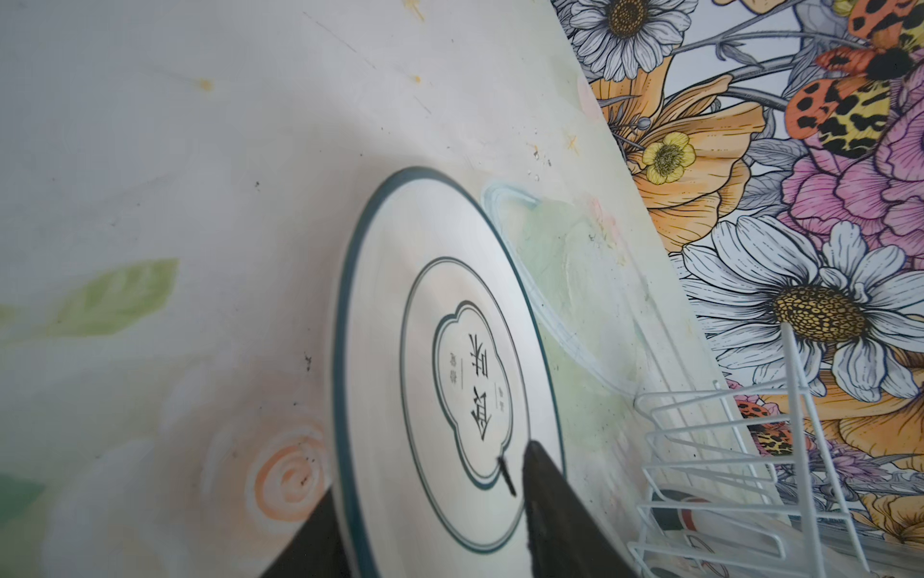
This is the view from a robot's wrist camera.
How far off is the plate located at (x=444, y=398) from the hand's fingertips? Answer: 6.1 cm
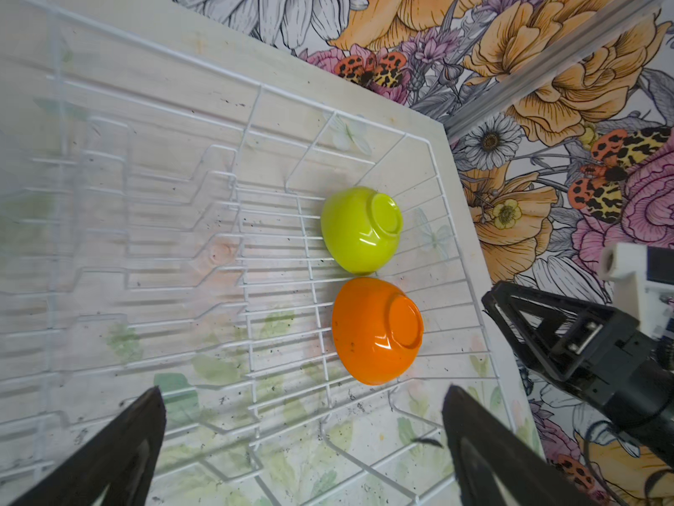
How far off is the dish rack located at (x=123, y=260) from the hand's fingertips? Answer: 23.1 cm
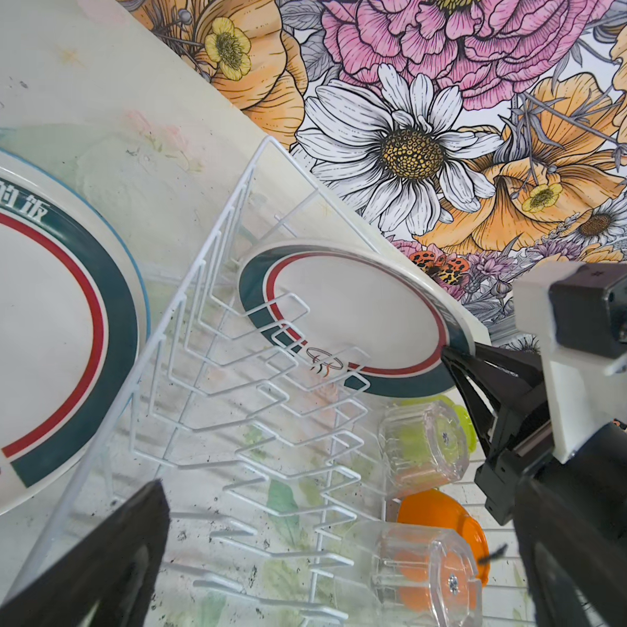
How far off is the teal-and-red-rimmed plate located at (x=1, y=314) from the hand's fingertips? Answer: 22.6 cm
